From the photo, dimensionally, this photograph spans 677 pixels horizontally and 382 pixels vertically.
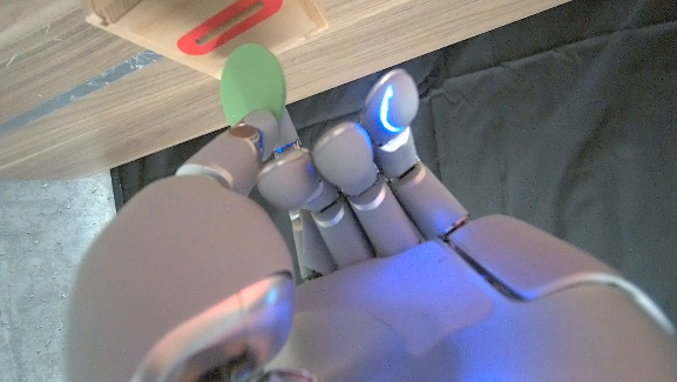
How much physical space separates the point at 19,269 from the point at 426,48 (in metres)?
0.894

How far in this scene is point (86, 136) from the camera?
1.392ft

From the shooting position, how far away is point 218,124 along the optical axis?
0.525 metres

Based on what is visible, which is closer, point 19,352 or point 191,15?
point 191,15

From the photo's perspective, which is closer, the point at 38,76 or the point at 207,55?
the point at 207,55

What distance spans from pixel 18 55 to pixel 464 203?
0.619m

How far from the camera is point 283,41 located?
0.565 feet

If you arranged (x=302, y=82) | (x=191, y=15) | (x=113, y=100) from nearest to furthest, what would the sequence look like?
(x=191, y=15)
(x=113, y=100)
(x=302, y=82)

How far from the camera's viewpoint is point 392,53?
442mm

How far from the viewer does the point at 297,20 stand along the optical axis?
158 mm

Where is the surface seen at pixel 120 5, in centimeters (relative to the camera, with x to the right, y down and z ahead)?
(-9.7, -7.6, 11.3)

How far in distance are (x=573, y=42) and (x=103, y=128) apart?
0.790 m

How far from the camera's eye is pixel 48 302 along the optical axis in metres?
0.529

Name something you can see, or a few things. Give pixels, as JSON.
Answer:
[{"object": "green coin", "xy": [252, 82]}]

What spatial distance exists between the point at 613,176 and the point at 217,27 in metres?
0.640

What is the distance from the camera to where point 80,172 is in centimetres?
58.3

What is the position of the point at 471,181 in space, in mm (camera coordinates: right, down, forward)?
(247, -15, 503)

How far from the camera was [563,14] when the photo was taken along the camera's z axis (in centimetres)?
46.0
